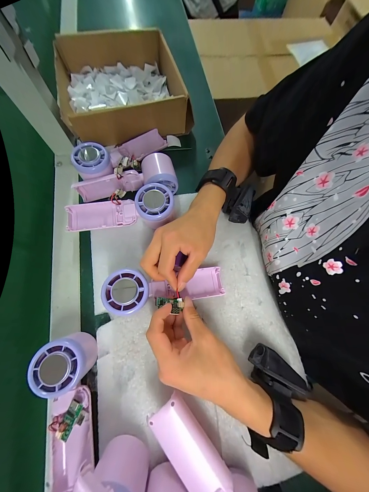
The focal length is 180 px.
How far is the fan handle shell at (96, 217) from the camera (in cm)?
28.1
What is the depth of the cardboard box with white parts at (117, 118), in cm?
34.6
